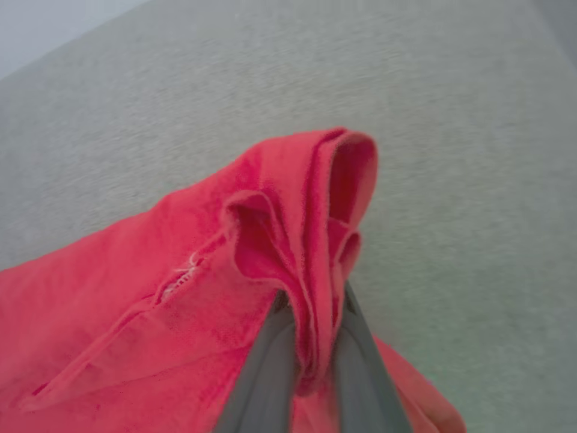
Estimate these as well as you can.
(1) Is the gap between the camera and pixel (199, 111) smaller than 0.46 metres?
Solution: yes
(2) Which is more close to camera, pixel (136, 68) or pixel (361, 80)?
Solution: pixel (361, 80)
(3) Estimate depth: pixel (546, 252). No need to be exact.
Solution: about 0.15 metres
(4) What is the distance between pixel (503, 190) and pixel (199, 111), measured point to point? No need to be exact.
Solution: about 0.21 metres
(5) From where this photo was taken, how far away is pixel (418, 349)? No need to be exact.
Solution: about 0.15 metres
